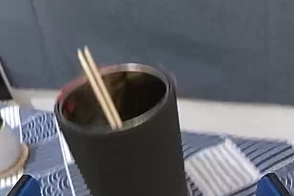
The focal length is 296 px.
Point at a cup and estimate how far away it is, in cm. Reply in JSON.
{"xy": [131, 158], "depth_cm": 22.8}
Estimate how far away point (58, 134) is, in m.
0.48
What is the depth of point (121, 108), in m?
0.30
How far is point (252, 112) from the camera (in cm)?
44.1
